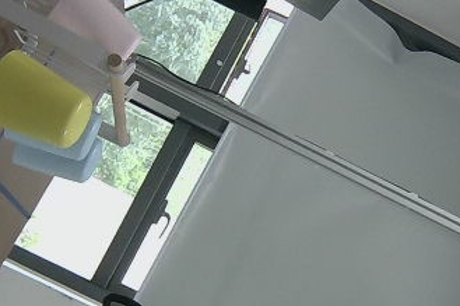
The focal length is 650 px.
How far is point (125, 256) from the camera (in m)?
2.681
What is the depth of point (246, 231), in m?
2.625
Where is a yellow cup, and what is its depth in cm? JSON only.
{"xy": [30, 101], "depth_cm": 59.3}
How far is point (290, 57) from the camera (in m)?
2.865
